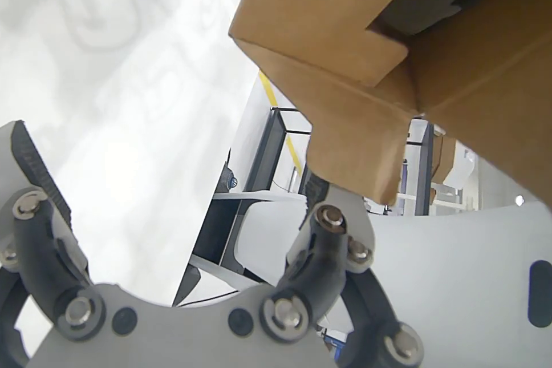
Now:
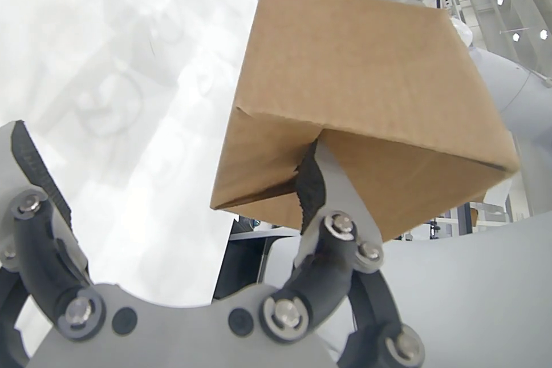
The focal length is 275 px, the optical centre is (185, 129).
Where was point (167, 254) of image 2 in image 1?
[152, 213]
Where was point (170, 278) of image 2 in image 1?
[153, 236]
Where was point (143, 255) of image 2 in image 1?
[129, 213]
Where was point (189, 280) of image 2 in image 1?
[170, 239]
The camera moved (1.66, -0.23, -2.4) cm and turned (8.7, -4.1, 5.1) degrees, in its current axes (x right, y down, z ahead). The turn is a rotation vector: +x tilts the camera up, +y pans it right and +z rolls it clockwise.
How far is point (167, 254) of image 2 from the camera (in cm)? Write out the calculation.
Same point in image 1: (152, 213)
Lens distortion: small
Without the rotation = (152, 213) rotated by (-8.7, 4.1, -5.1) degrees = (180, 263)
Disparity in x = 180 - 167 = 13 px
Pixels from centre = 180 - 185 = -5 px
Depth = (focal length × move right - pixels from centre × move ahead) / disparity = (275 × 1.66 - (-5) × (-2.4)) / 13 = (456.5 - 12) / 13 = 444.5 / 13 = 34.2 cm
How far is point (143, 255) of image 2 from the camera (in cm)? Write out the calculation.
Same point in image 1: (129, 213)
Lens distortion: small
Without the rotation = (129, 213) rotated by (-8.7, 4.1, -5.1) degrees = (156, 264)
Disparity in x = 156 - 143 = 13 px
Pixels from centre = 156 - 185 = -29 px
Depth = (focal length × move right - pixels from centre × move ahead) / disparity = (275 × 1.66 - (-29) × (-2.4)) / 13 = (456.5 - 69.6) / 13 = 386.9 / 13 = 29.8 cm
